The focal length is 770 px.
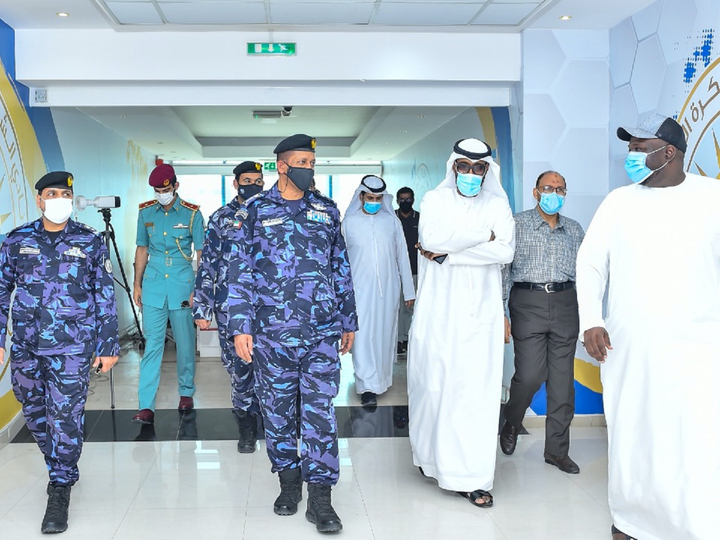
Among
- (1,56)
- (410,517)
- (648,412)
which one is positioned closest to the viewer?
(648,412)

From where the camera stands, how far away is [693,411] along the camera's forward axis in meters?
2.89

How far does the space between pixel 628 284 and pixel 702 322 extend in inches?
12.3

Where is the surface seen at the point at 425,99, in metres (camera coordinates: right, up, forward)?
(0.50, 1.29, 5.85)

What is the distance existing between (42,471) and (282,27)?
3.21 meters

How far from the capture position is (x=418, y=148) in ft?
38.3

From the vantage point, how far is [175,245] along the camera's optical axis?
17.8ft

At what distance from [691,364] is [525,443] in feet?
7.10

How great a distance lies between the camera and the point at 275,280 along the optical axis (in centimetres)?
336

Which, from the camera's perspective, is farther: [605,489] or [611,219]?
[605,489]

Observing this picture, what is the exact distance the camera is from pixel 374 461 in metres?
4.52

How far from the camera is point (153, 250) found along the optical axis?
214 inches

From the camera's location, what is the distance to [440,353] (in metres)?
3.83

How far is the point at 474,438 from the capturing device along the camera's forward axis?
3757 mm

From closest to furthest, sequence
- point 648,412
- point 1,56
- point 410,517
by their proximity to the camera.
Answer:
point 648,412
point 410,517
point 1,56

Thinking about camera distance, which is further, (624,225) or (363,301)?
(363,301)

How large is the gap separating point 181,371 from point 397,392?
1.79 m

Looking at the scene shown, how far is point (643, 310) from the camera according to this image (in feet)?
9.85

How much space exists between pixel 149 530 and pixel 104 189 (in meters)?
6.13

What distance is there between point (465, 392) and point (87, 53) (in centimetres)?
358

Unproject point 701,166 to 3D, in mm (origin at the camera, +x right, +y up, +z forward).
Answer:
(1792, 544, 4033)

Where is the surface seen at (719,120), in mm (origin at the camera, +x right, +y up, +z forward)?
(1813, 752, 3874)

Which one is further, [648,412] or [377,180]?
[377,180]
